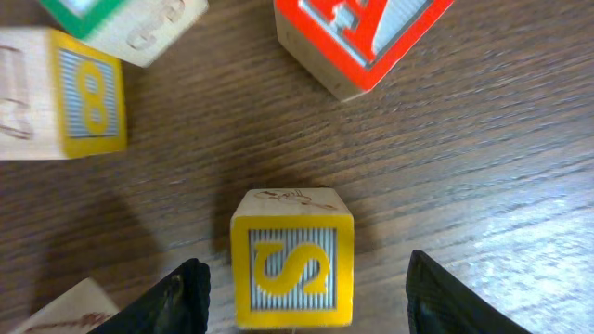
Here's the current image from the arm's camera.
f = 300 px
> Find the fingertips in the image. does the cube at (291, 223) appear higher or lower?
higher
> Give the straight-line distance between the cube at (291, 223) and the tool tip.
2.9 centimeters
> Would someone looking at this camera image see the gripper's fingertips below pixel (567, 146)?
yes
